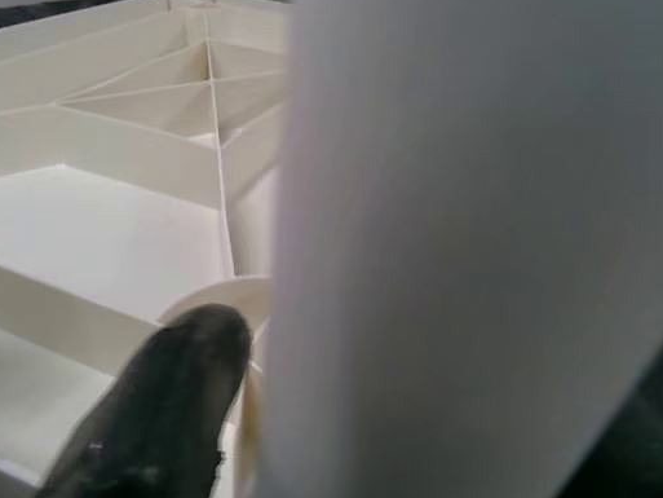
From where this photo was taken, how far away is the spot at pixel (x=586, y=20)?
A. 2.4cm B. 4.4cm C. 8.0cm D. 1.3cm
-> B
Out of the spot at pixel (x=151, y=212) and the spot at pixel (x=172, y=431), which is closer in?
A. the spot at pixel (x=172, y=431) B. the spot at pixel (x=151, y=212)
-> A
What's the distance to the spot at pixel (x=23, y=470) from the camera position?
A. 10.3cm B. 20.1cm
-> A
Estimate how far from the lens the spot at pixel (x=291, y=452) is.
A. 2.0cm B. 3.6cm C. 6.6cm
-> C
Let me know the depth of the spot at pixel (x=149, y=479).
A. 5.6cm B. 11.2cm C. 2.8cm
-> A
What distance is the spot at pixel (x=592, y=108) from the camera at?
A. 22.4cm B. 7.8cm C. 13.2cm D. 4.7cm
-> D
